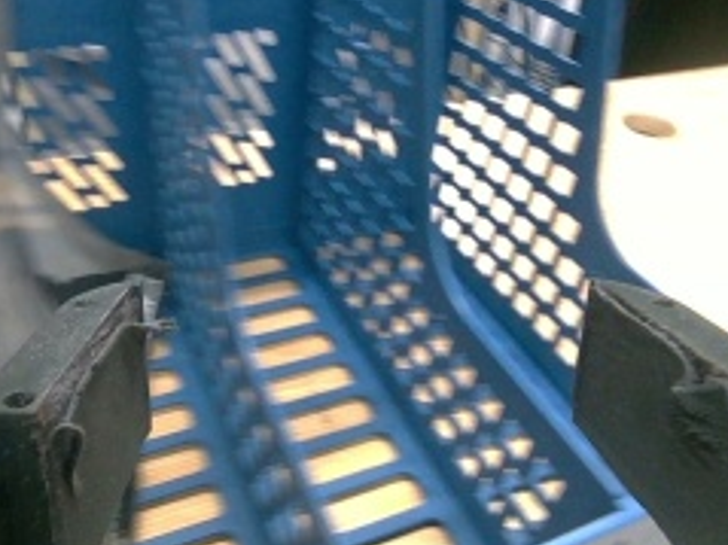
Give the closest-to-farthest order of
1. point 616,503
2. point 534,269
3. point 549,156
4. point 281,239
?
point 616,503 → point 549,156 → point 534,269 → point 281,239

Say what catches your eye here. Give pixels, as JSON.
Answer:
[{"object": "rack", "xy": [498, 181]}]

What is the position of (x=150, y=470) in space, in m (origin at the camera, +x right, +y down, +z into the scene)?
(-0.093, 0.086, 0.276)

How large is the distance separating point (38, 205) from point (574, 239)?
24.5 cm

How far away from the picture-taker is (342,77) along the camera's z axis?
305mm

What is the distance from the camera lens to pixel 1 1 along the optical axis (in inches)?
10.05

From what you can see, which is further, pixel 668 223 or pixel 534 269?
pixel 668 223

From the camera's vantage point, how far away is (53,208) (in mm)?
306

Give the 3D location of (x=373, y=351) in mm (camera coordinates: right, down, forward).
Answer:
(4, 39, 330)

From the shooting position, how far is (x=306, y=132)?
0.359 m

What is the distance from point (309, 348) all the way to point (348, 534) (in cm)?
10.5

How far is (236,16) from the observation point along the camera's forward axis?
1.013ft

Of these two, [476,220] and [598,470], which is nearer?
[598,470]

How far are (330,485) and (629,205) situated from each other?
0.334 metres

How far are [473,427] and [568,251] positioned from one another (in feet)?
0.338

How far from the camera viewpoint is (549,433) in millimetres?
221

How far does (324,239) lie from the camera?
1.196ft

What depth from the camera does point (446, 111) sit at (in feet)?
1.246
